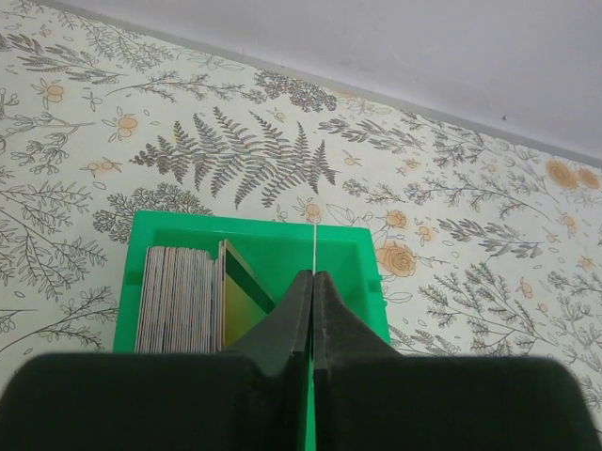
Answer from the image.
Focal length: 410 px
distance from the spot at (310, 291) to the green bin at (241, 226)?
roughly 8.6 cm
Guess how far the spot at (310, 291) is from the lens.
Approximately 12.3 cm.
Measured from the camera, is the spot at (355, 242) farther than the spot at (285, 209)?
no
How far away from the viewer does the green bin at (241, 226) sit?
It's 20.1 cm away.
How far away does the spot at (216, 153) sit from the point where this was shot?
Around 32.1 cm.
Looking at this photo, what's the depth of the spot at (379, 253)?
About 31.2 cm from the camera.
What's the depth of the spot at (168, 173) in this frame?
The spot at (168, 173) sits about 30.0 cm away.
